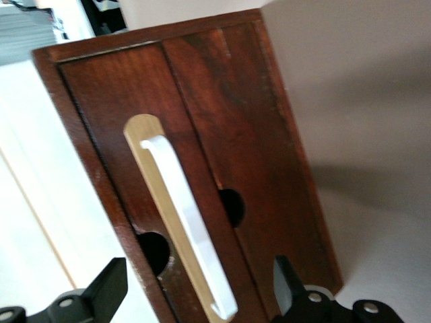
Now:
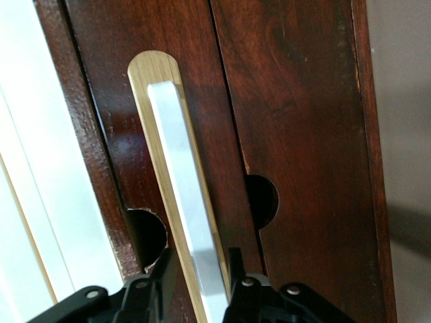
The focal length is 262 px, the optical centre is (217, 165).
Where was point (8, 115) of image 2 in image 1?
[35, 180]
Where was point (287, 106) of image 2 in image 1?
[238, 136]
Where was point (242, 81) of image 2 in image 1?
[205, 124]
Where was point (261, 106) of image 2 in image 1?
[221, 139]
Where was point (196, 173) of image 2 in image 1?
[190, 196]
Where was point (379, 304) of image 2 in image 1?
[326, 263]
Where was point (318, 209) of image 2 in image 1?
[272, 204]
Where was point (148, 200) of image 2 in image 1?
[153, 223]
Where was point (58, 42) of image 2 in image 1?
[69, 119]
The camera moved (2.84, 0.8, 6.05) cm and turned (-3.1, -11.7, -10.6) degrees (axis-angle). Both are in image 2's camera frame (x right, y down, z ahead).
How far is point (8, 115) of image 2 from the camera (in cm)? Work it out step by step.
Match in image 1: (35, 180)
Lens distortion: small
Corrected for the turn = (35, 180) rotated by (3.1, 11.7, 10.6) degrees = (106, 139)
Disparity in x = 106 − 8 = 98 px
Pixels from centre = 106 − 217 = -111 px
Depth = (focal length × move right − pixels from centre × move ahead) ÷ disparity = (262 × 2.84 − (-111) × 6.05) ÷ 98 = (744.08 − (-671.55)) ÷ 98 = 1415.63 ÷ 98 = 14.4 cm
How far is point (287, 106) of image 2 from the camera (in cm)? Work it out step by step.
Match in image 1: (238, 136)
Lens distortion: small
Corrected for the turn = (238, 136) rotated by (3.1, 11.7, 10.6) degrees = (300, 130)
Disparity in y = 130 − 106 = 24 px
Pixels from centre = 130 − 165 = -35 px
Depth = (focal length × move down − pixels from centre × move ahead) ÷ disparity = (262 × 0.8 − (-35) × 6.05) ÷ 24 = (209.6 − (-211.75)) ÷ 24 = 421.35 ÷ 24 = 17.6 cm
